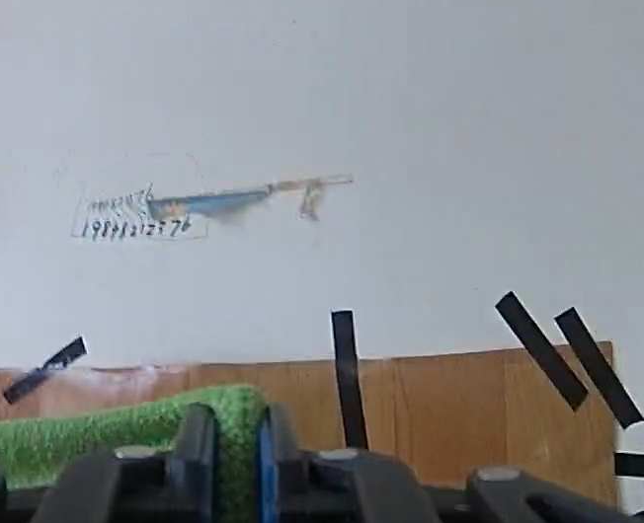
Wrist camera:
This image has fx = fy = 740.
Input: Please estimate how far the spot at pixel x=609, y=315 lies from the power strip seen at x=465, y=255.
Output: Not visible
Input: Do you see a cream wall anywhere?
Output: Yes
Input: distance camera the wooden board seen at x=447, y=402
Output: 20.0in
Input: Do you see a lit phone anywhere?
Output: No
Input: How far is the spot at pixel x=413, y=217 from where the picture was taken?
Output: 21.2in
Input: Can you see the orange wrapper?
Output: No
